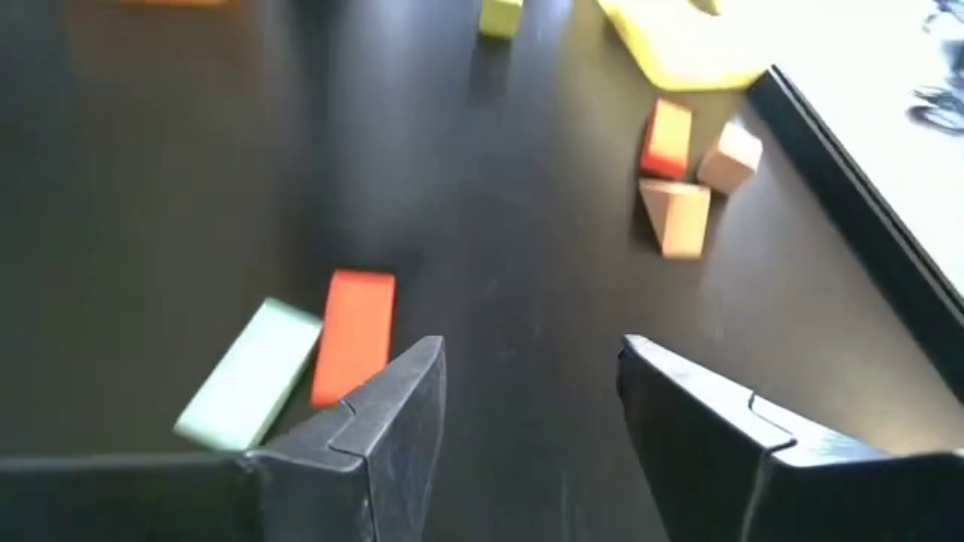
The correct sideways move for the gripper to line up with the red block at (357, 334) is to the left.
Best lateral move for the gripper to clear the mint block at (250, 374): right.
